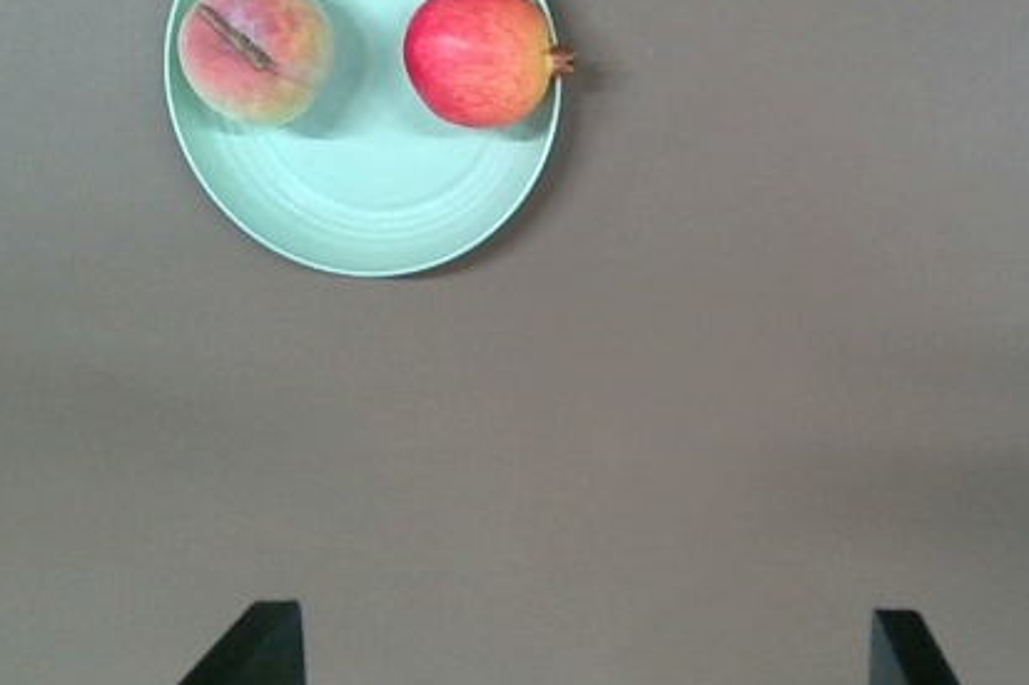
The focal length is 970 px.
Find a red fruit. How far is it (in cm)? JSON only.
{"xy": [484, 58], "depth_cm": 49.1}
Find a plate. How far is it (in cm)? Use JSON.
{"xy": [367, 185], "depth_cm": 57.4}
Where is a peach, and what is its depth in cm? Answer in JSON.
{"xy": [257, 36], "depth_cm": 50.6}
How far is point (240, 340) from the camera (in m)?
0.60
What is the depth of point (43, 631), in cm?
63.1
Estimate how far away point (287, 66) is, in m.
0.52
